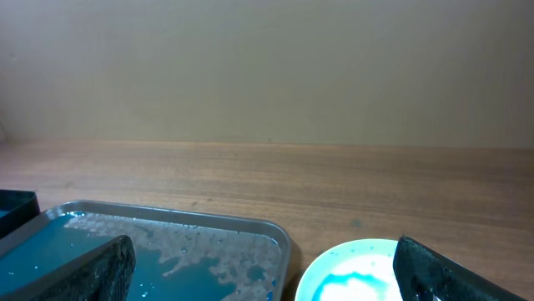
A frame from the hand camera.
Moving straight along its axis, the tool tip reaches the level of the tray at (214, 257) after 17.5 cm.
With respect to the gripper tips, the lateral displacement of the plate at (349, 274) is 8.9 cm right.
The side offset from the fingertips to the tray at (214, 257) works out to 6.3 cm left.
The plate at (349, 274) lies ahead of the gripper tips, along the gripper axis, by 13.3 cm.
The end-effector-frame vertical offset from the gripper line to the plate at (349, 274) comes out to 16.7 cm down.
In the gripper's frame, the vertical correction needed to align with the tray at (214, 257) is 18.8 cm down.
